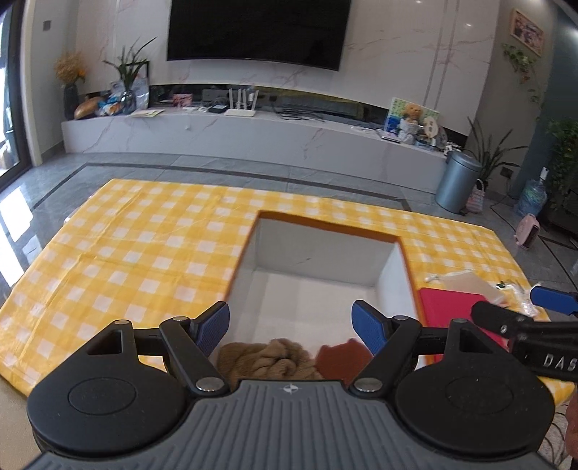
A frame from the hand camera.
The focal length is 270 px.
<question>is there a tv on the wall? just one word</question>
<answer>yes</answer>
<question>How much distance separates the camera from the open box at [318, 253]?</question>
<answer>0.41 m, roughly.</answer>
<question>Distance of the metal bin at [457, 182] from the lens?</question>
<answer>1.52 m, roughly.</answer>
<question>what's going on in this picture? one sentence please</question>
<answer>a black gripper is held over an open box with brown and reddish-brown things inside, on a yellow checked cloth in a room with a tv on a marble wall.</answer>
